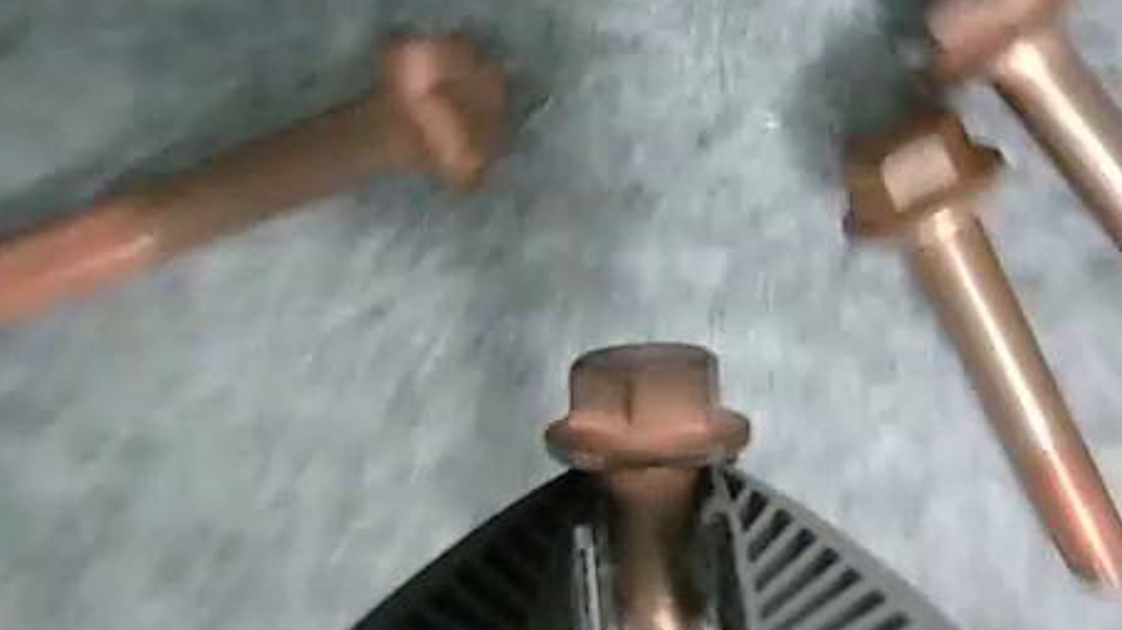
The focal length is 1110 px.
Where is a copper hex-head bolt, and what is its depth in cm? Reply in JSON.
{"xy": [431, 119], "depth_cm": 12.5}
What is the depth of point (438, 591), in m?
0.104
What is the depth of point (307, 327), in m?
0.148
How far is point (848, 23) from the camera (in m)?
0.136
